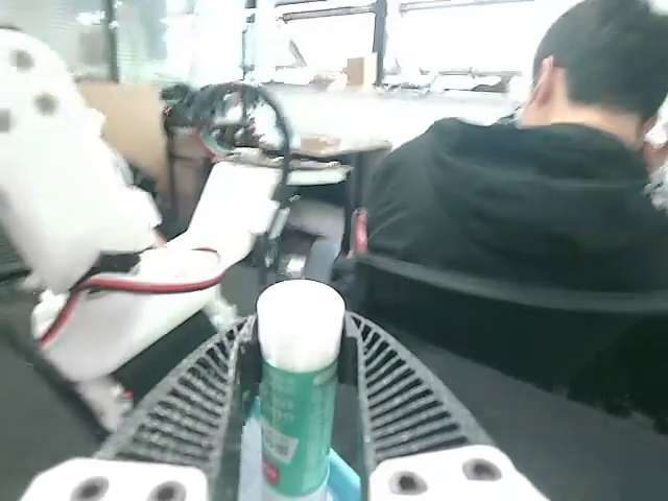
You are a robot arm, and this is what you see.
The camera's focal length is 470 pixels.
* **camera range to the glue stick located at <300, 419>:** 5 in
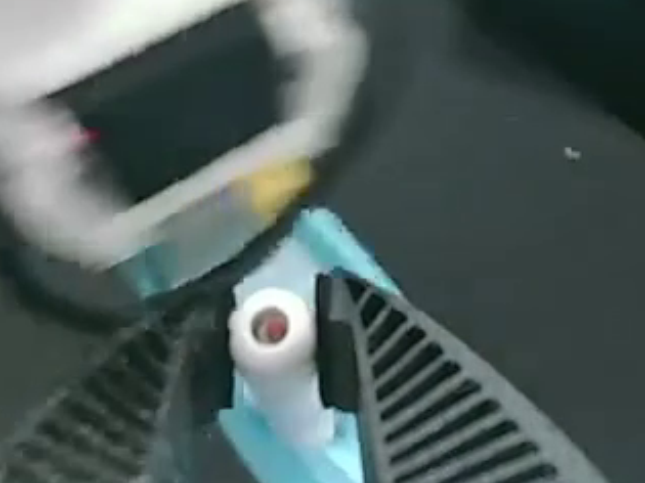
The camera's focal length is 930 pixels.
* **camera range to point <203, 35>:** 5 in
